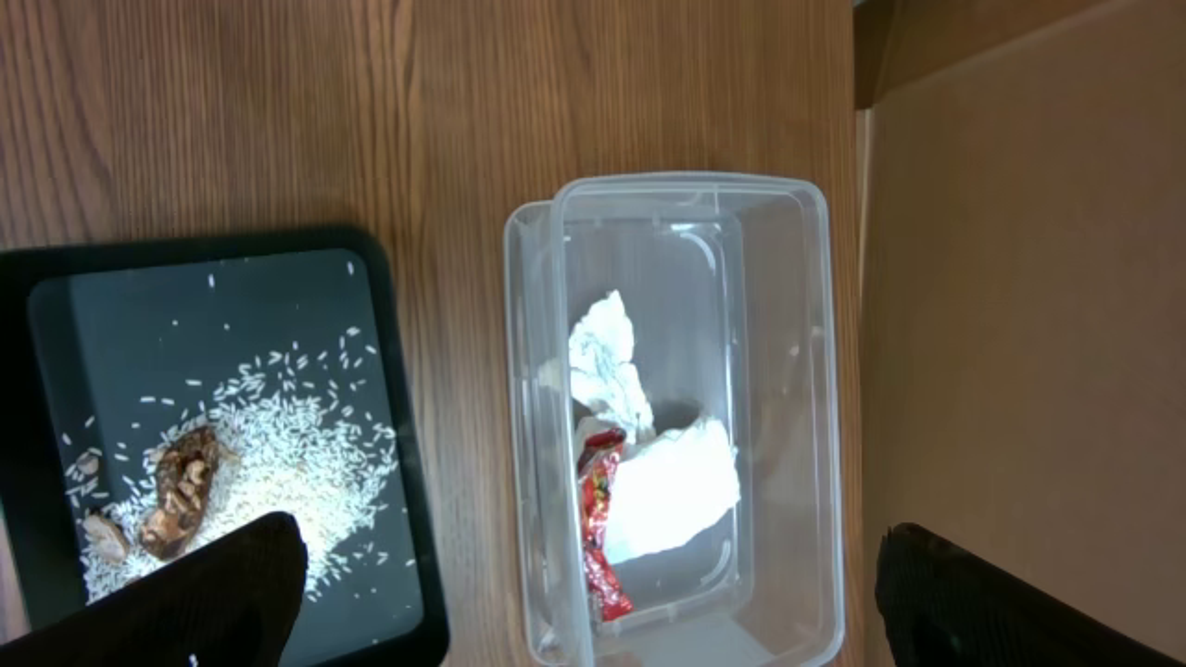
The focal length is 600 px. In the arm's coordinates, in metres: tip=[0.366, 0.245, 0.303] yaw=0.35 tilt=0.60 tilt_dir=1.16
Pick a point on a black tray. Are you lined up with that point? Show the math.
Black tray: at (84, 378)
Going straight down, the gripper lands at: (379, 372)
Gap right in the picture ~ -0.147 m
Gap up in the picture ~ 0.002 m
Picture right, in the arm's axes = (cos(yaw), sin(yaw)) = (cos(0.35), sin(0.35)) = (0.939, 0.343)
Picture up, in the arm's axes = (-sin(yaw), cos(yaw)) = (-0.343, 0.939)
Move = gap right * picture right + gap up * picture up = -0.147 * (0.939, 0.343) + 0.002 * (-0.343, 0.939) = (-0.139, -0.049) m
Goal = tip + move = (0.366, 0.245) + (-0.139, -0.049) = (0.227, 0.196) m
Distance to move = sqrt((-0.139)**2 + (-0.049)**2) = 0.147 m
Lined up (within 0.02 m)? 0.147 >= 0.02, so no
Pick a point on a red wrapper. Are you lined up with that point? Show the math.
Red wrapper: at (603, 445)
Going straight down, the gripper lands at: (379, 372)
Gap right in the picture ~ 0.128 m
Gap up in the picture ~ -0.045 m
Picture right, in the arm's axes = (cos(yaw), sin(yaw)) = (cos(0.35), sin(0.35)) = (0.939, 0.343)
Picture up, in the arm's axes = (-sin(yaw), cos(yaw)) = (-0.343, 0.939)
Move = gap right * picture right + gap up * picture up = 0.128 * (0.939, 0.343) + (-0.045) * (-0.343, 0.939) = (0.136, 0.002) m
Goal = tip + move = (0.366, 0.245) + (0.136, 0.002) = (0.502, 0.247) m
Distance to move = sqrt(0.136**2 + 0.002**2) = 0.136 m
Lined up (within 0.02 m)? 0.136 >= 0.02, so no
